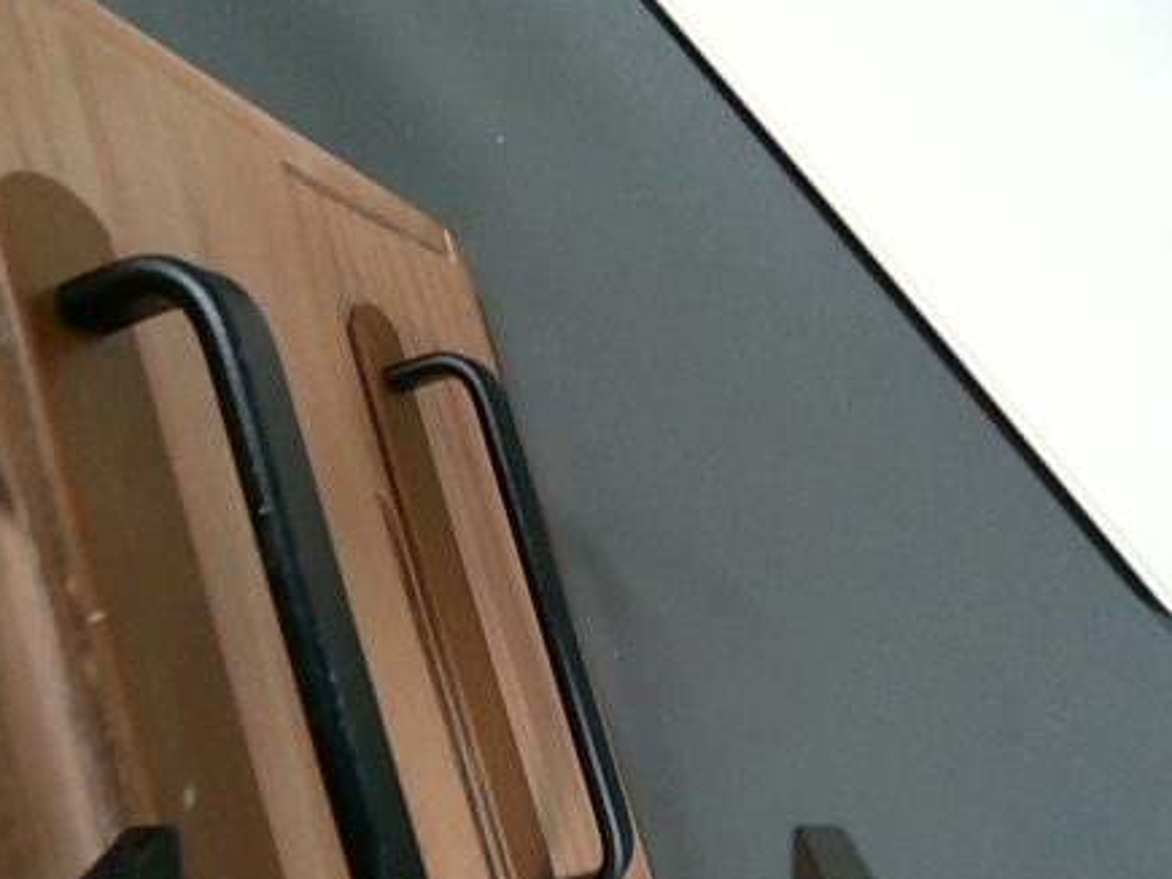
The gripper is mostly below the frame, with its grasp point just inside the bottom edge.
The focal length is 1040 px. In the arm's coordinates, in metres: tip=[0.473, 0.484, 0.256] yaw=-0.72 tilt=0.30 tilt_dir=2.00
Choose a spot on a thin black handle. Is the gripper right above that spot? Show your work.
Thin black handle: pixel (300, 624)
Spot straight below the gripper: (710, 612)
Offset right in the picture ≈ -0.031 m
Offset up in the picture ≈ 0.033 m
Picture right, in the arm's axes = (cos(yaw), sin(yaw)) = (cos(-0.72), sin(-0.72)) = (0.752, -0.659)
Picture up, in the arm's axes = (-sin(yaw), cos(yaw)) = (0.659, 0.752)
Move = offset right × picture right + offset up × picture up = -0.031 × (0.752, -0.659) + 0.033 × (0.659, 0.752) = (-0.002, 0.045) m
Goal = tip + move = (0.473, 0.484) + (-0.002, 0.045) = (0.471, 0.529) m
Distance to move = √((-0.002)² + 0.045²) = 0.045 m
Lined up (within 0.02 m)? 0.045 ≥ 0.02, so no
